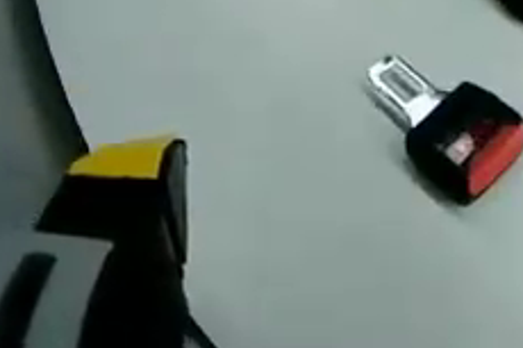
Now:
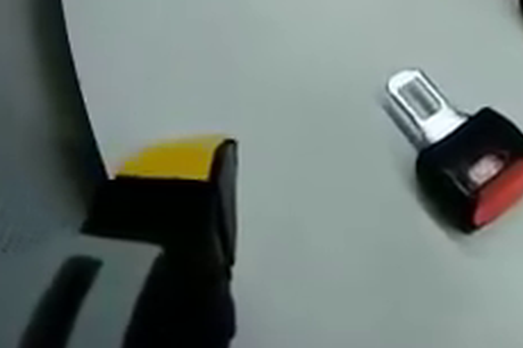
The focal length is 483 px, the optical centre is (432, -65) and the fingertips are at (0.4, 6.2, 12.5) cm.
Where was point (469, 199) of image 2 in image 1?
[461, 170]
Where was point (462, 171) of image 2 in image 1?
[451, 145]
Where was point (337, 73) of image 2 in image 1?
[316, 71]
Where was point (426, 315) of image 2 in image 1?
[432, 287]
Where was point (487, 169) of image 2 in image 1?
[473, 140]
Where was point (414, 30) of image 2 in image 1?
[387, 19]
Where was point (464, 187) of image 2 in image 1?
[455, 160]
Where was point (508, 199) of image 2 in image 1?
[498, 166]
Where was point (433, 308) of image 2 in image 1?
[438, 280]
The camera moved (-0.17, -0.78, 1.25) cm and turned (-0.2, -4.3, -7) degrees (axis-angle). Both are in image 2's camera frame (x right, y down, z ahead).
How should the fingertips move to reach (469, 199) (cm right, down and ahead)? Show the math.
Match in image 1: (461, 170)
Lens distortion: too large to triangulate
Depth ~ 18.6 cm
Right of the camera ~ 1.6 cm
Down from the camera ~ 11.4 cm
From the fingertips = (right, down, depth) - fingertips = (1.6, 11.4, 18.6) - (0.4, 6.2, 12.5) = (1.2, 5.2, 6.1) cm
Between the fingers? no
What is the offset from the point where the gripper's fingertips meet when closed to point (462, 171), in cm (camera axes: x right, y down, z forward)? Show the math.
Match in image 1: (451, 145)
Lens distortion: too large to triangulate
Depth ~ 19.5 cm
Right of the camera ~ 1.3 cm
Down from the camera ~ 10.4 cm
From the fingertips = (right, down, depth) - fingertips = (1.3, 10.4, 19.5) - (0.4, 6.2, 12.5) = (0.9, 4.2, 7.0) cm
Between the fingers? no
